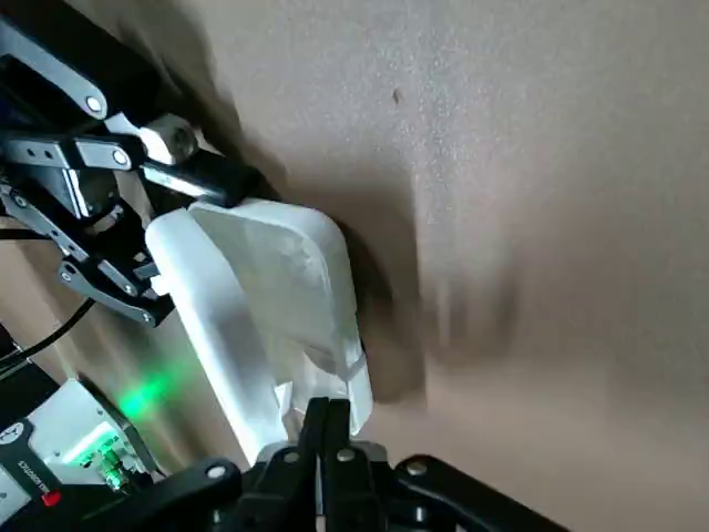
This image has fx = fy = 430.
how far away is pixel (585,298) from pixel (473,508)
Give it in millimetres. Just the number.
61
how far is it pixel (606,251) to pixel (92,252)
Give it in millimetres. Just the number.
206
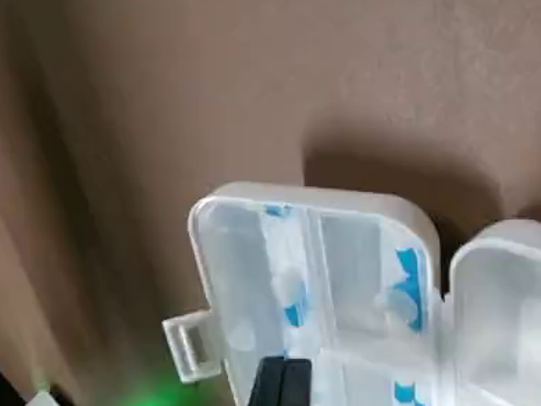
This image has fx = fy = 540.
how far away is pixel (360,259) from pixel (155,118)
Give it in millimetres. Just the number.
120
how far is it pixel (516,157) to pixel (462,351)
Give it in millimetres. Just the number.
52
